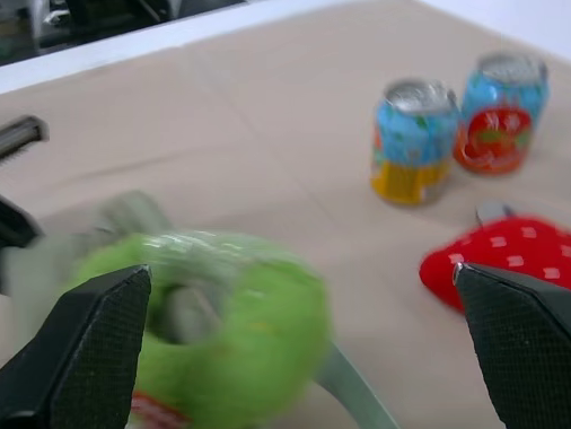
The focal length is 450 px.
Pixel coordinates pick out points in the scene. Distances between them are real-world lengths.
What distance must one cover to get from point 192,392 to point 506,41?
657mm

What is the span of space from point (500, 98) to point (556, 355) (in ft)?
1.123

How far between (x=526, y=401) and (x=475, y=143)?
0.348 m

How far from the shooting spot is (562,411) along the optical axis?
68mm

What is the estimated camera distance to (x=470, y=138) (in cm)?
38.8

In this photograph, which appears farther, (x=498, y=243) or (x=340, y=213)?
(x=340, y=213)

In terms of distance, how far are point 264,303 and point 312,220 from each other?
25.2cm

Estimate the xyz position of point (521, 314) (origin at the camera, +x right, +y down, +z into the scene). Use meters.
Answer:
(0.041, 0.018, 0.079)

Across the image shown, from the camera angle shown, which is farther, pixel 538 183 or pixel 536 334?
pixel 538 183

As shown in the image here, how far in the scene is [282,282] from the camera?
0.135 meters

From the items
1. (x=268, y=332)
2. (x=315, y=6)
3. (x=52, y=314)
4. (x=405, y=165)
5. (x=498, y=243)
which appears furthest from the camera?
(x=315, y=6)

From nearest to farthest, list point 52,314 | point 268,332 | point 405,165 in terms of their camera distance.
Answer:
point 52,314 → point 268,332 → point 405,165

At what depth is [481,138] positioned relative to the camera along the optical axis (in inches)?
15.18

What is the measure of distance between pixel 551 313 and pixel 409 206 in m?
0.319

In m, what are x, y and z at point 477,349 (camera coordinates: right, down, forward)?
(0.041, 0.029, 0.096)

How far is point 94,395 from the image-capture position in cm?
6.6

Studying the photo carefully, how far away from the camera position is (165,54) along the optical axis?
66.6cm

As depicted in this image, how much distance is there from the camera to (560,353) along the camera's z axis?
6.9 cm

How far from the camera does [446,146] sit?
0.351 metres

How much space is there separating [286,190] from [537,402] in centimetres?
34.5

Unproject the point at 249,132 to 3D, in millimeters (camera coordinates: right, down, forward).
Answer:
(-39, -88, 488)

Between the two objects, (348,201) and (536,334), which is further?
(348,201)

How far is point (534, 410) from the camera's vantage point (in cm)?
7.5
